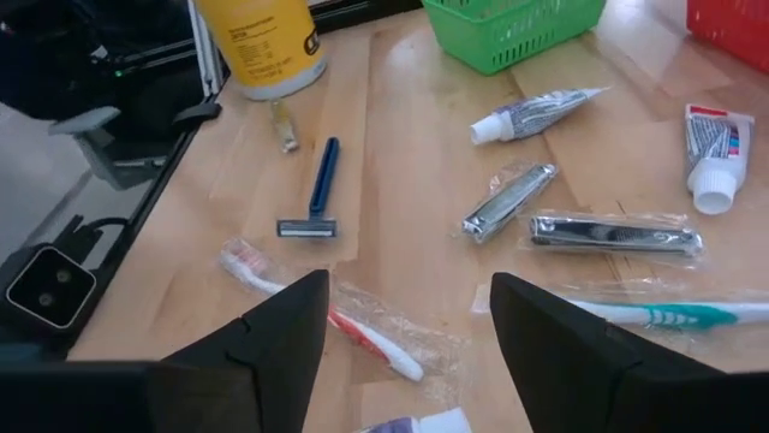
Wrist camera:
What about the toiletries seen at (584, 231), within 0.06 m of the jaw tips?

No

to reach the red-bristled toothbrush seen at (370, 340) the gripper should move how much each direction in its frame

0.02 m to the left, then 0.07 m down, then 0.06 m forward

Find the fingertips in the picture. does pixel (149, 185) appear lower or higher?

Higher

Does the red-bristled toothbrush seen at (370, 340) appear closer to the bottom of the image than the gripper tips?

Yes

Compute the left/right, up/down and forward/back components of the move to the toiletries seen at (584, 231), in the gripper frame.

0.10 m to the right, then 0.02 m down, then 0.09 m forward

